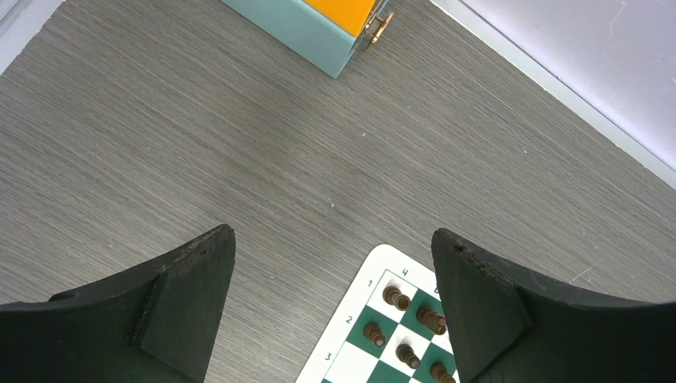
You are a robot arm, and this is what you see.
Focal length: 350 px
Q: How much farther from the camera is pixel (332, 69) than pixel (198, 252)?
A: 18.8 centimetres.
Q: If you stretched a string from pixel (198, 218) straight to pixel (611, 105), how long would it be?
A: 43.9 centimetres.
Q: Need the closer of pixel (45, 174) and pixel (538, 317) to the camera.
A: Pixel (538, 317).
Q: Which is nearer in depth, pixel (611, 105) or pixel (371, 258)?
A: Pixel (371, 258).
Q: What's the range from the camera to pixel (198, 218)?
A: 29.2 centimetres.
